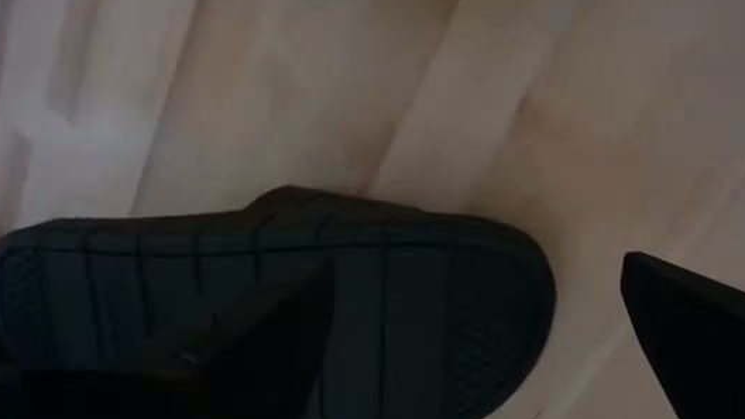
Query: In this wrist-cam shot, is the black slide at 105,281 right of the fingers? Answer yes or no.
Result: no
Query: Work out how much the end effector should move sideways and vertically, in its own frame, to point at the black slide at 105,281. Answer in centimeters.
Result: To line the gripper up with the black slide at 105,281 in its own frame, it should move 15.2 cm to the left and 4.3 cm down.
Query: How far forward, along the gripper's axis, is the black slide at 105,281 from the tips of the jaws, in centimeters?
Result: The gripper's remaining advance to be level with the black slide at 105,281 is 7.2 cm.
